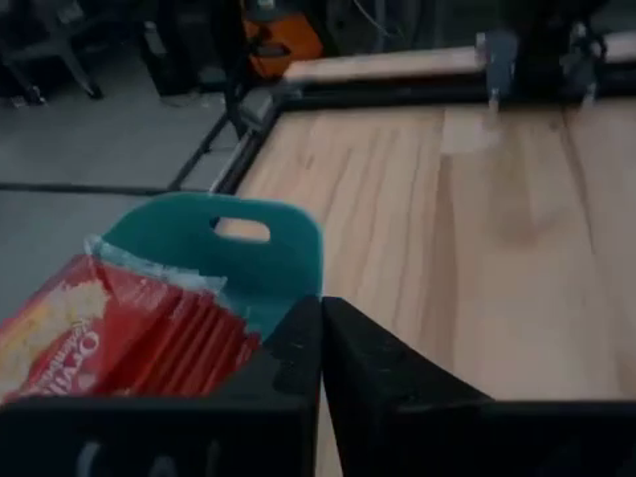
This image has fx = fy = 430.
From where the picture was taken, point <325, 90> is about 0.688 meters away.
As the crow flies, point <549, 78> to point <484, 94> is 0.077 meters.
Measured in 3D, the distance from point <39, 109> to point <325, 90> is 3.384 meters.
